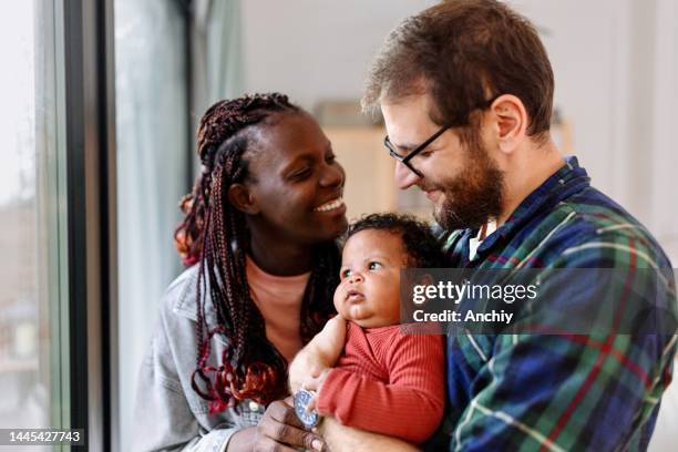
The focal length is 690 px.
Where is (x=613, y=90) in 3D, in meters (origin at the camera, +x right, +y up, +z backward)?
(1.77, 0.88, -4.48)

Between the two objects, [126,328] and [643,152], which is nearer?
[126,328]

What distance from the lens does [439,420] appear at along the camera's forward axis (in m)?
1.09

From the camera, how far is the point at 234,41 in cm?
289

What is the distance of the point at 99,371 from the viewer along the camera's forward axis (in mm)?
1514

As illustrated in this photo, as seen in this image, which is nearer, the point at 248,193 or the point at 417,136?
the point at 417,136

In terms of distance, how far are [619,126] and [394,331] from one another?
377 centimetres

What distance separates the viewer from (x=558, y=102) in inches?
180

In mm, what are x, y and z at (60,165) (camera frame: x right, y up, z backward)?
(-574, 124, -1428)

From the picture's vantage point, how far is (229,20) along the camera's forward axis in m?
2.84

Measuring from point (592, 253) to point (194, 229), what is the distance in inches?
39.1

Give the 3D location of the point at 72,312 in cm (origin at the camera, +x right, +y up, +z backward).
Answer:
(-56, -18, -145)

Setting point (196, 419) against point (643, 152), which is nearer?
point (196, 419)

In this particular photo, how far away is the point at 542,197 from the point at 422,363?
1.05ft

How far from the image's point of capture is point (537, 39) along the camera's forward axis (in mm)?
1110

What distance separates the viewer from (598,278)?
0.91m

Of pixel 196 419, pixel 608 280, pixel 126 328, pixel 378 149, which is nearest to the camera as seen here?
pixel 608 280

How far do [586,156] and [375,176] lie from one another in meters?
1.50

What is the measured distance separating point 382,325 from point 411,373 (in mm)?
132

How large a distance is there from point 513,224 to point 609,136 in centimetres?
378

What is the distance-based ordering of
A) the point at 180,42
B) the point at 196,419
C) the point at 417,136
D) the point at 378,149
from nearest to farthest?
the point at 417,136 → the point at 196,419 → the point at 180,42 → the point at 378,149

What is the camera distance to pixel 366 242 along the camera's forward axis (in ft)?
4.09

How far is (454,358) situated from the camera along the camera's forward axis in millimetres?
1095
